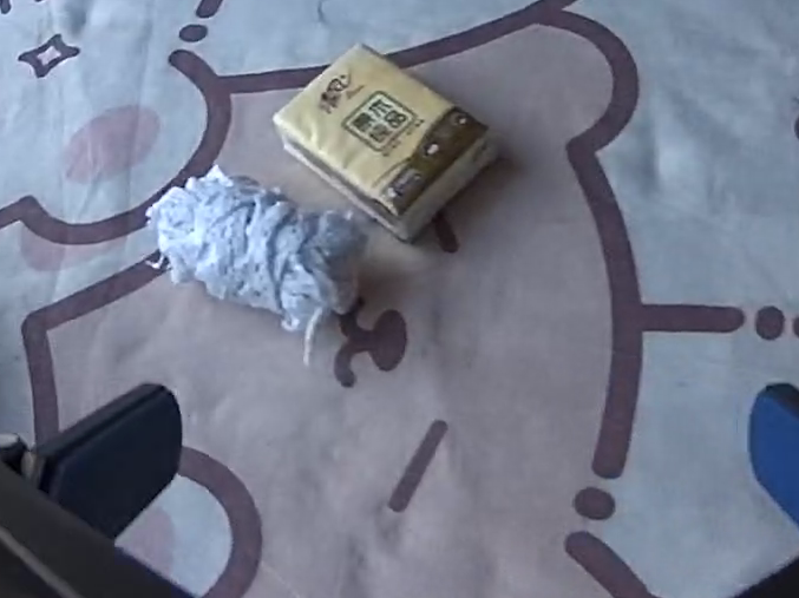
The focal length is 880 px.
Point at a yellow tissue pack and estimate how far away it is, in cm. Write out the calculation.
Pixel: (366, 126)
Endpoints: (341, 191), (425, 85)
Apparent span = sqrt((425 - 341)**2 + (191 - 85)**2) = 135 px
Real span ~ 5.5 cm
Distance from the camera = focal length * real span / apparent span = 880 * 5.5 / 135 = 35.9 cm
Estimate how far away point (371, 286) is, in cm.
33.5
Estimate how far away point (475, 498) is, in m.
0.292
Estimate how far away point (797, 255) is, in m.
0.334
